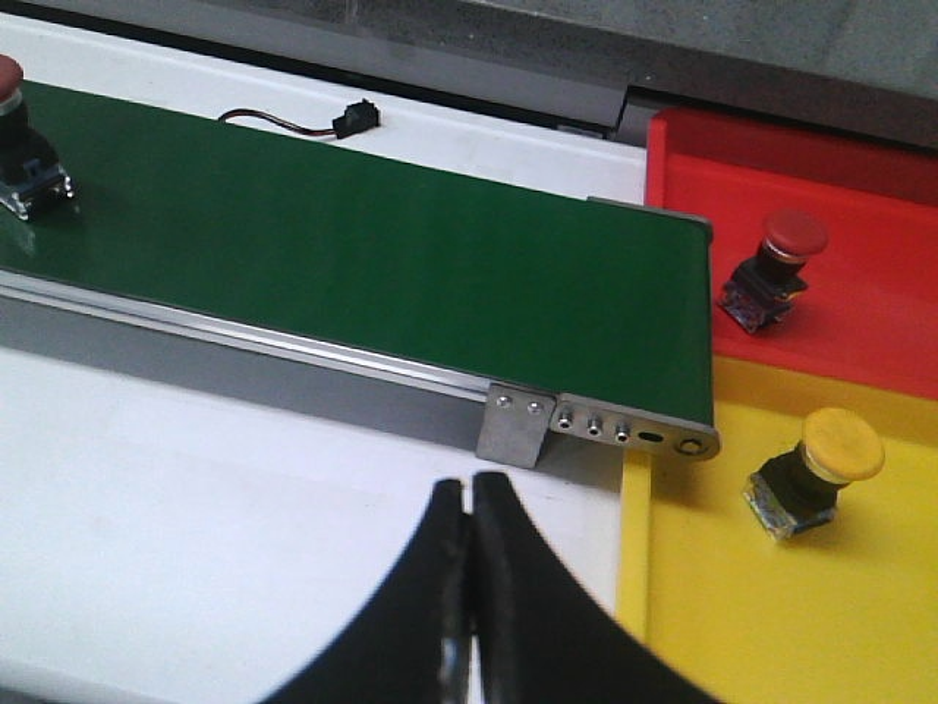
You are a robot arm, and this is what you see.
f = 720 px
The up/down offset of the yellow tray at pixel x=822, y=615 from the tool axis, in the gripper frame, is 18.4cm down.
Laterally, the yellow button at pixel x=844, y=451 lies away from the gripper tips by 17.5cm to the right.
Moving straight along its axis, the tool tip reaches the level of the red button at pixel x=796, y=233 after 31.4cm.
Depth-wise, along the approach, the yellow tray at pixel x=822, y=615 lies in front of the fingers by 18.6cm.
To bring the tool in line with the red button at pixel x=796, y=233, nudge it right.
In this image, the yellow tray at pixel x=822, y=615 sits on the gripper's right.
